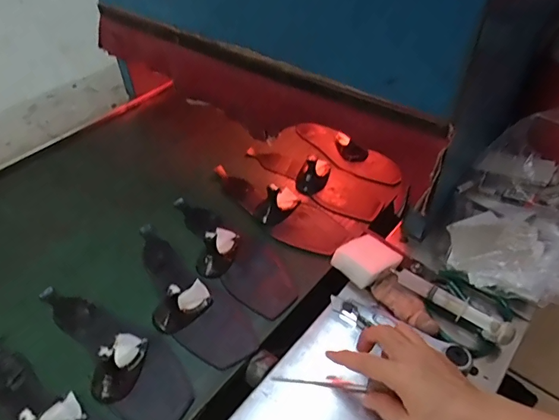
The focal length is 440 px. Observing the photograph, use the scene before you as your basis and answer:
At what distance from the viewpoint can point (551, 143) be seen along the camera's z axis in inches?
24.55

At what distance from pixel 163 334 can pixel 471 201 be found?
17.90 inches

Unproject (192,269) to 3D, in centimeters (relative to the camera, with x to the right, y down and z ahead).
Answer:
(-12.0, 8.2, 60.8)

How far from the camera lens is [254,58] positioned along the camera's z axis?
61.1 centimetres

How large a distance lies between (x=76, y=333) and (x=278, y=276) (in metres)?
0.263

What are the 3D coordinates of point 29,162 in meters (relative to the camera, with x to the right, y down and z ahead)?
(-0.453, -0.085, 0.799)

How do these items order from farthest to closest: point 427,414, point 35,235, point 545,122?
1. point 35,235
2. point 545,122
3. point 427,414

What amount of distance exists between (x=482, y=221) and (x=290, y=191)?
0.286 meters

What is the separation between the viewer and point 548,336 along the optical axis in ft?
4.151

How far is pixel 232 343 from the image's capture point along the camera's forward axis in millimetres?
523

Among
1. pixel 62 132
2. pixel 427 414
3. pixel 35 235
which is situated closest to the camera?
pixel 427 414

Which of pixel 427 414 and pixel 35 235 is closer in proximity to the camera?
pixel 427 414

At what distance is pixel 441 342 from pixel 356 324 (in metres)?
0.094

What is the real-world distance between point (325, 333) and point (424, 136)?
256mm

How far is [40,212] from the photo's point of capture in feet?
2.317

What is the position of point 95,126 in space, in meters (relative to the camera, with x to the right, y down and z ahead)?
(-0.363, -0.165, 0.871)

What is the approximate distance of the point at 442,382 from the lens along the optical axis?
396 mm

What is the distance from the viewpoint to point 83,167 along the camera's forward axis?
78.0 centimetres

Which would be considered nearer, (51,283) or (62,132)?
(51,283)

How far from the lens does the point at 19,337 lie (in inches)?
21.21

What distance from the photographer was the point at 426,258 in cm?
58.4

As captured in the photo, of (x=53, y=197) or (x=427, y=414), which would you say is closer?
(x=427, y=414)

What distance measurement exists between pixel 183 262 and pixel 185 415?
20.9 centimetres
